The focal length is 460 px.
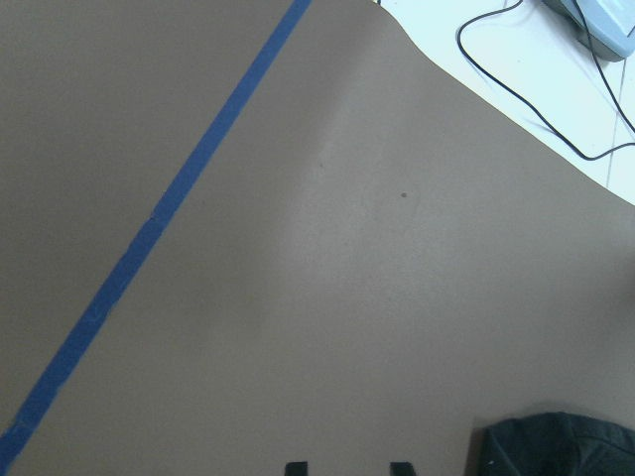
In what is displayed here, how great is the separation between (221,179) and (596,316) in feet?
0.943

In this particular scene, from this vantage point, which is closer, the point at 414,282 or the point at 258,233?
the point at 258,233

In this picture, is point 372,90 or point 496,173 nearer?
point 372,90

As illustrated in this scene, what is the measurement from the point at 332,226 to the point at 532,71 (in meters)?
0.431

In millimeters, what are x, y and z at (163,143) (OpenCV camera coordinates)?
(-83, -52, 248)

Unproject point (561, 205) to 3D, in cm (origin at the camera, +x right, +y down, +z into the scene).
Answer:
(18.9, -2.7, 35.8)

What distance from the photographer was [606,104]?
0.604m

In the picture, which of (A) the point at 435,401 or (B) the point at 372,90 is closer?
(A) the point at 435,401

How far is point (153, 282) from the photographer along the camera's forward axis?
227 mm

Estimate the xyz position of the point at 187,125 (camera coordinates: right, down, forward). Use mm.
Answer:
(-73, -64, 257)

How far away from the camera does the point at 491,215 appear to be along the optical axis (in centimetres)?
32.8

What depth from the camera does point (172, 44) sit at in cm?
26.6

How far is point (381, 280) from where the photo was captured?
0.278 meters

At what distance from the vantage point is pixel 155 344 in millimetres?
220

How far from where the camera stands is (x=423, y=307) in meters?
0.284

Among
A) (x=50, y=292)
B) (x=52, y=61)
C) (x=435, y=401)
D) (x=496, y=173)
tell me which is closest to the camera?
(x=50, y=292)

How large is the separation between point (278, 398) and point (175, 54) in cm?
20.0

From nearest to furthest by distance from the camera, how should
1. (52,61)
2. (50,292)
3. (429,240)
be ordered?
(50,292), (52,61), (429,240)

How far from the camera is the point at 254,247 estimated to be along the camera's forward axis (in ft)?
0.829

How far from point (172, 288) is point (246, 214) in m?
0.057

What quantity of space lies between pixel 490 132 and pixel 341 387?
8.82 inches

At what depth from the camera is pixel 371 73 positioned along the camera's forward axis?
0.319 m

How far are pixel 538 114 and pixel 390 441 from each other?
0.449m
